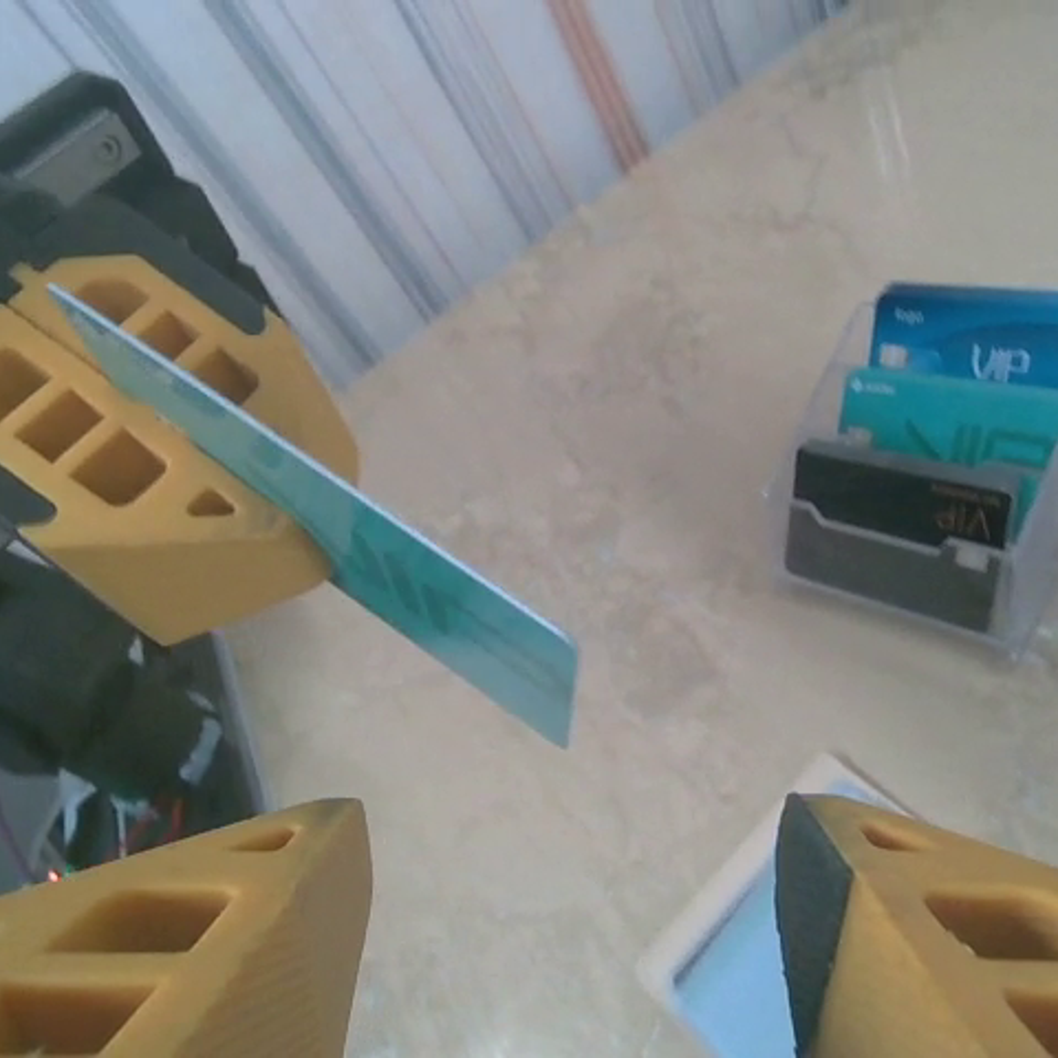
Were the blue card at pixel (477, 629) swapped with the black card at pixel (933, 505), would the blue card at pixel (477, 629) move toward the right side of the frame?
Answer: Yes
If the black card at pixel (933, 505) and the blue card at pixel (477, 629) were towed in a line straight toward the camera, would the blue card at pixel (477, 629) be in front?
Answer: Yes
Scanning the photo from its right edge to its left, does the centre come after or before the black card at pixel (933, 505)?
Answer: After
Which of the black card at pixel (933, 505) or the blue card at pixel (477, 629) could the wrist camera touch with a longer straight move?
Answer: The black card
